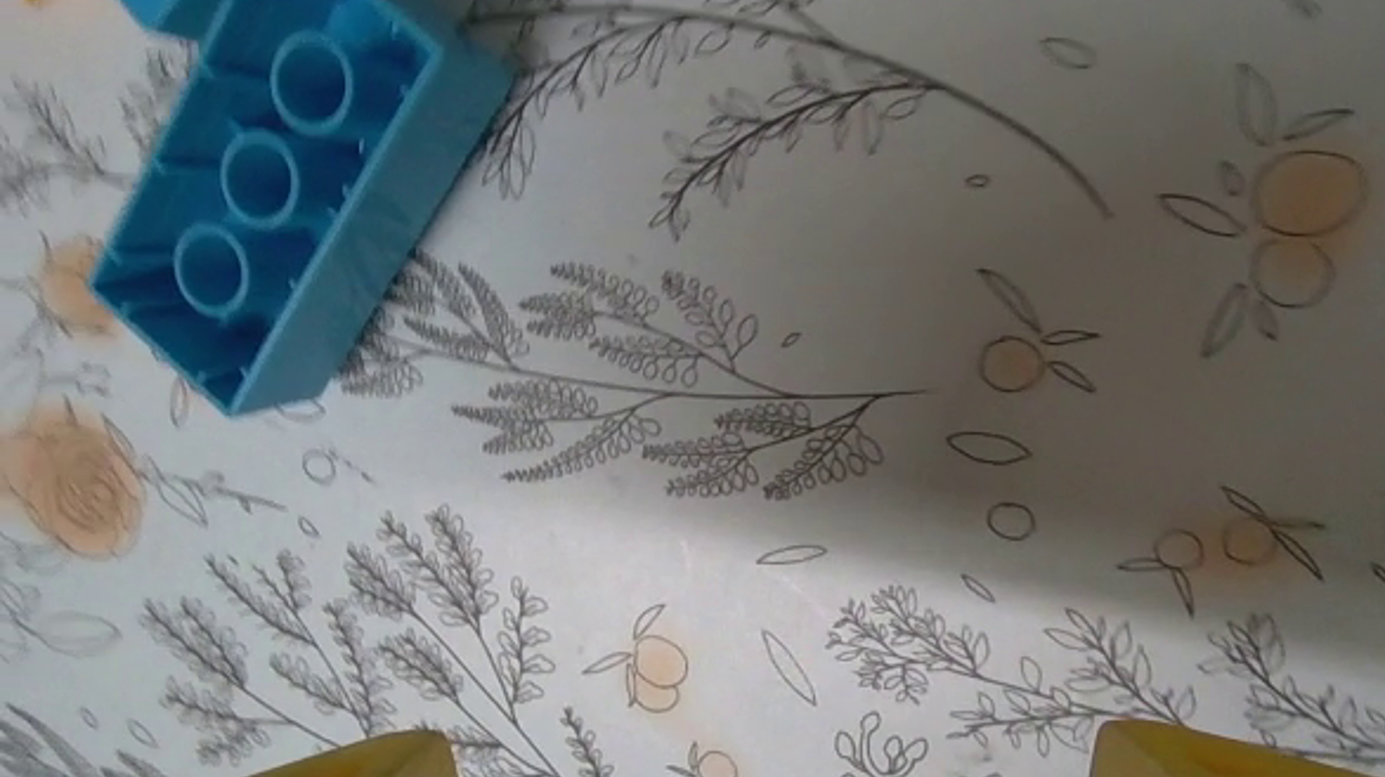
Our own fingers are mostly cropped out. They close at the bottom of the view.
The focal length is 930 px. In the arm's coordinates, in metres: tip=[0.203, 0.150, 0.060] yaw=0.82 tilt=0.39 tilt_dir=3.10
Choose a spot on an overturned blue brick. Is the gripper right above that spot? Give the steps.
Overturned blue brick: pixel (272, 206)
Going straight down, the gripper lands at: (855, 604)
Offset right in the image ≈ -0.082 m
Offset up in the image ≈ 0.062 m
Image right, in the arm's axes = (cos(yaw), sin(yaw)) = (cos(0.82), sin(0.82)) = (0.682, 0.731)
Image up, in the arm's axes = (-sin(yaw), cos(yaw)) = (-0.731, 0.682)
Move = offset right * image right + offset up * image up = -0.082 * (0.682, 0.731) + 0.062 * (-0.731, 0.682) = (-0.101, -0.018) m
New position = tip + move = (0.203, 0.150) + (-0.101, -0.018) = (0.102, 0.132) m
Distance to move = sqrt((-0.101)^2 + (-0.018)^2) = 0.103 m
Lined up (within 0.02 m)? 0.103 >= 0.02, so no
